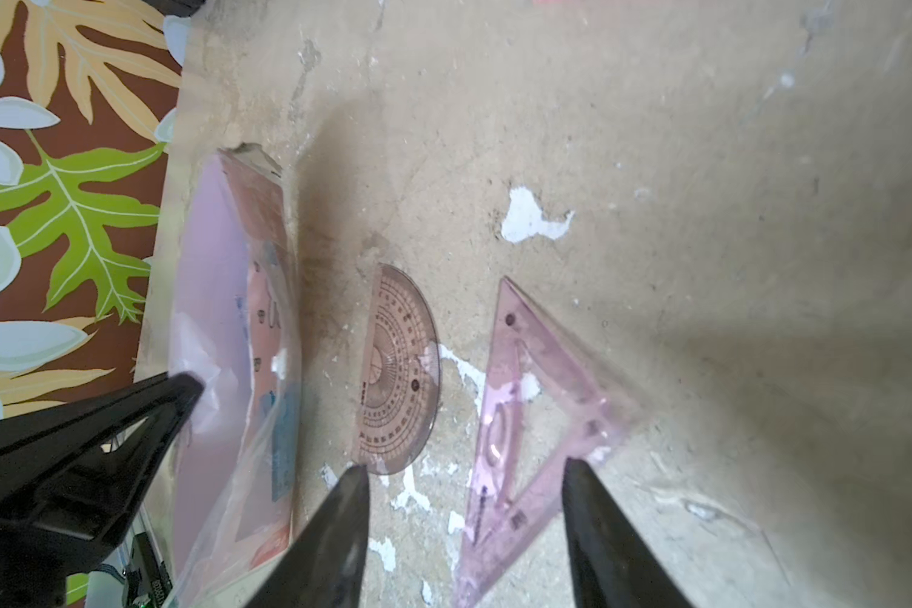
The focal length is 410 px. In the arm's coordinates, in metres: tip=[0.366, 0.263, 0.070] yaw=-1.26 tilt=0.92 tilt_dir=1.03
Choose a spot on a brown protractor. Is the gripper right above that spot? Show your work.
Brown protractor: at (402, 360)
Where the gripper would land: (577, 440)
Error right in the image: about -0.089 m
Error up in the image: about 0.020 m
Image right, in the arm's axes = (cos(yaw), sin(yaw)) = (cos(-1.26), sin(-1.26)) = (0.306, -0.952)
Image up, in the arm's axes = (-sin(yaw), cos(yaw)) = (0.952, 0.306)
Move = error right * image right + error up * image up = -0.089 * (0.306, -0.952) + 0.020 * (0.952, 0.306) = (-0.008, 0.091) m
New position = tip + move = (0.366, 0.263) + (-0.008, 0.091) = (0.358, 0.354) m
Distance to move = sqrt((-0.008)^2 + 0.091^2) = 0.091 m
Lined up (within 0.02 m)? 0.091 >= 0.02, so no
